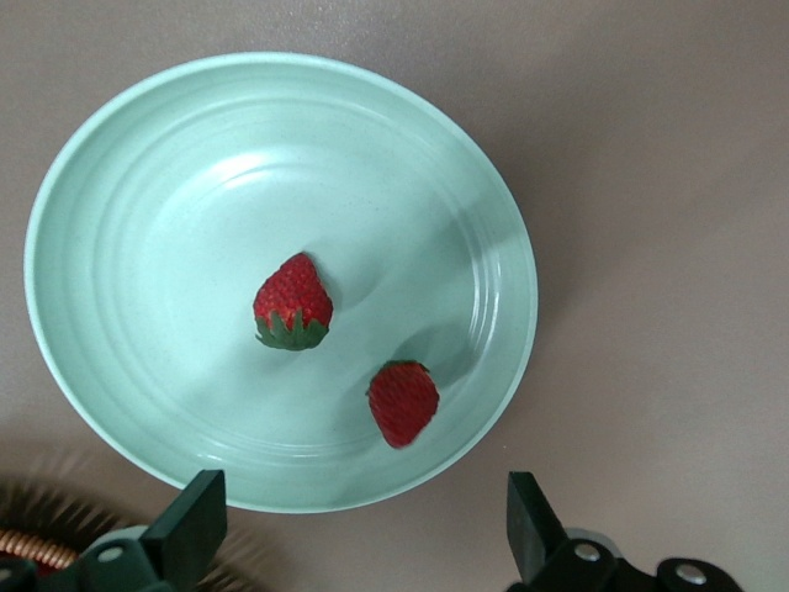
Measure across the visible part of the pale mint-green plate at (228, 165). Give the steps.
Physical size ~ 19.4 cm
Edges: (37, 197), (524, 365)
Apparent size = sqrt((524 - 37)**2 + (365 - 197)**2) = 515 px
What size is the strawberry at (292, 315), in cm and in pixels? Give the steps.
Physical size ~ 3.3 cm
Edges: (272, 274), (308, 348)
Apparent size = sqrt((308 - 272)**2 + (348 - 274)**2) = 82 px
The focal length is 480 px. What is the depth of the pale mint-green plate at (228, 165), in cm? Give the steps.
Depth = focal length * physical size / apparent size = 480 * 19.4 / 515 = 18.1 cm
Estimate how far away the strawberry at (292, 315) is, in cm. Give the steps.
Depth = focal length * physical size / apparent size = 480 * 3.3 / 82 = 19.3 cm
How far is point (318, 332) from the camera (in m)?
0.19
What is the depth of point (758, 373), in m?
0.25
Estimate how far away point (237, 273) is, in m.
0.20
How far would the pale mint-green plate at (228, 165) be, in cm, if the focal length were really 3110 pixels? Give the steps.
Depth = focal length * physical size / apparent size = 3110 * 19.4 / 515 = 117.2 cm
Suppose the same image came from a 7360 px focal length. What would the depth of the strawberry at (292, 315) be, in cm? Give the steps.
Depth = focal length * physical size / apparent size = 7360 * 3.3 / 82 = 296.2 cm
